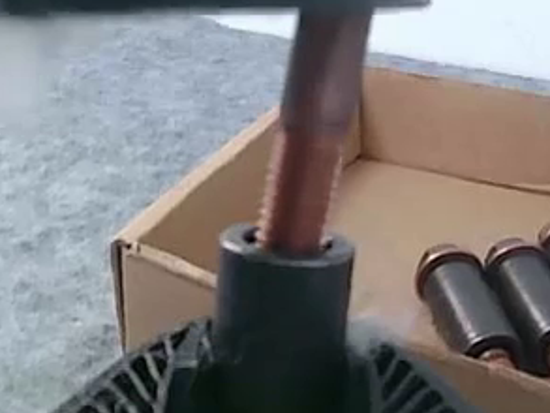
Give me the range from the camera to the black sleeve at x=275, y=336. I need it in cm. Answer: Roughly 11.7 centimetres from the viewpoint.
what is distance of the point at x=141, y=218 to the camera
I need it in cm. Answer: The camera is 26.7 centimetres from the point at x=141, y=218.
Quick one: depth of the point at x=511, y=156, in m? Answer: Estimated at 0.394 metres.
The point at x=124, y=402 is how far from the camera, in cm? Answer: 11.2 centimetres, roughly.
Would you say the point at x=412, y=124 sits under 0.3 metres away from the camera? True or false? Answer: False
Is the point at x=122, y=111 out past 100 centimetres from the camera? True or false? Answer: False
